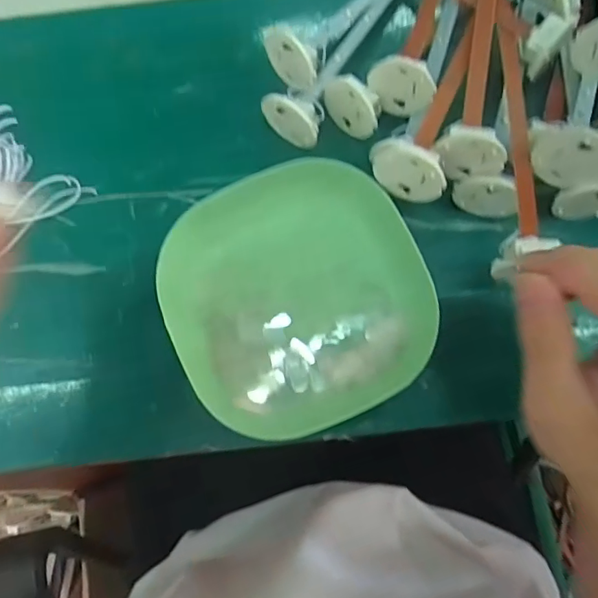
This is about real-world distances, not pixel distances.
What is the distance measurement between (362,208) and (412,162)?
0.142ft

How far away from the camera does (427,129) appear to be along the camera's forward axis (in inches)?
11.37

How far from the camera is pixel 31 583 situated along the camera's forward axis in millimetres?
438

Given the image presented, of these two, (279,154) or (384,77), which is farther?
(279,154)

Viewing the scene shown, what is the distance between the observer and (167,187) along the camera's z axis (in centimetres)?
32.6

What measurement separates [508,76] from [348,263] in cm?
14.3

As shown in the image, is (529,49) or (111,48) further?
(111,48)

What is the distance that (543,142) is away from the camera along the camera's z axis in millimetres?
273

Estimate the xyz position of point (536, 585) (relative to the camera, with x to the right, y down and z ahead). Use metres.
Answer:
(0.196, 0.236, 0.421)

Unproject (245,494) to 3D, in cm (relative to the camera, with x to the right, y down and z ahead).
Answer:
(-6.6, 24.0, 62.8)

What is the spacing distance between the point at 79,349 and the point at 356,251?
0.179m

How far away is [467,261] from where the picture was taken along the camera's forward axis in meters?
0.317

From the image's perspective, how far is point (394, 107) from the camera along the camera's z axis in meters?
0.308

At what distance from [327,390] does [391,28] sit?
0.235 m

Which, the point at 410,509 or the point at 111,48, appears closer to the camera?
the point at 111,48

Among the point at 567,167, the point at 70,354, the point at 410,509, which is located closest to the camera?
the point at 567,167

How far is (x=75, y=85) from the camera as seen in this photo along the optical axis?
0.336 metres

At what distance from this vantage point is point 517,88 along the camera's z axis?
292 mm

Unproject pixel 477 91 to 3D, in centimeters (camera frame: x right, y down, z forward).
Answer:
(10.1, -11.7, 28.7)

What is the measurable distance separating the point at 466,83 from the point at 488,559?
1.172 ft

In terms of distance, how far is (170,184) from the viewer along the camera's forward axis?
32.6 cm

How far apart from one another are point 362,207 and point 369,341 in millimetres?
77

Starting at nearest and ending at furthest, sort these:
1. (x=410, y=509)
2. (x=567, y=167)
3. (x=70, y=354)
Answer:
(x=567, y=167), (x=70, y=354), (x=410, y=509)
